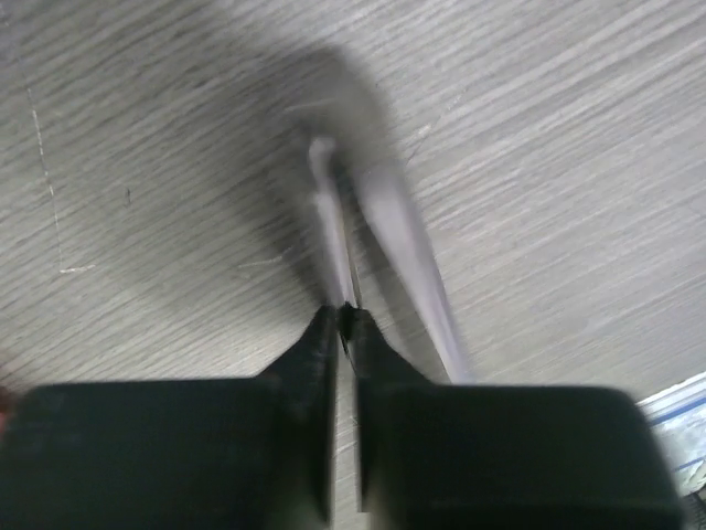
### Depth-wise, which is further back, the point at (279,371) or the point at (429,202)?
the point at (429,202)

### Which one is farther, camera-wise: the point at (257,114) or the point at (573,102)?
the point at (573,102)

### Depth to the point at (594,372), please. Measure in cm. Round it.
26cm

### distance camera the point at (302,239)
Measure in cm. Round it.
13cm

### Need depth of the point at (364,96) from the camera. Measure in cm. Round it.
10cm

